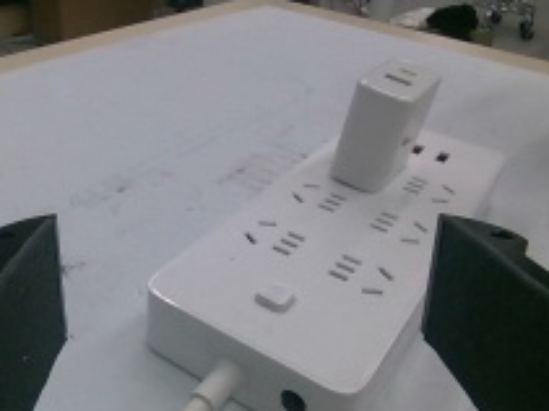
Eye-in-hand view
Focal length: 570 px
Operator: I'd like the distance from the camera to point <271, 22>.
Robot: 68.8 cm
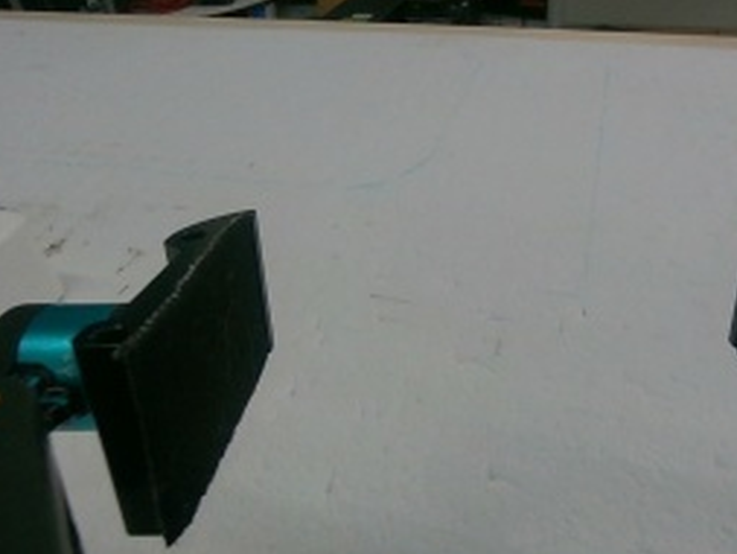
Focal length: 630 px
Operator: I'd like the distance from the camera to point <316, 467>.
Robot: 15.0 cm
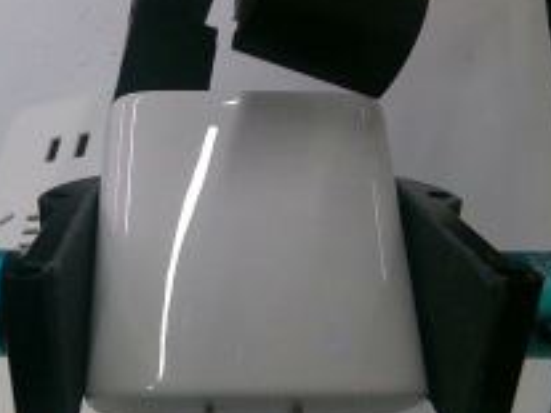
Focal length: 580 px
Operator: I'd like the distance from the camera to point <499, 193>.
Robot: 21.4 cm
